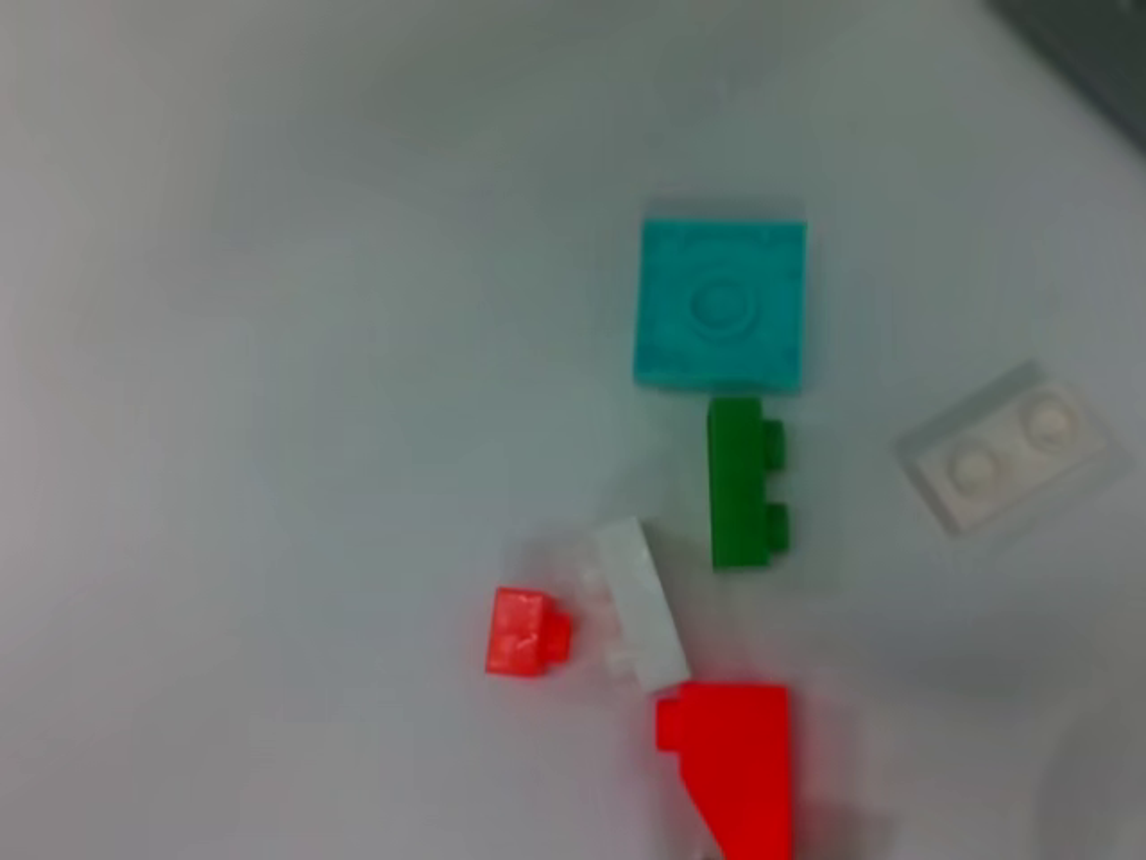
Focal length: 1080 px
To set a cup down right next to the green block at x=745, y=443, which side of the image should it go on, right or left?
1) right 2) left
1
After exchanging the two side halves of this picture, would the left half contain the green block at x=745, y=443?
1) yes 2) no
1
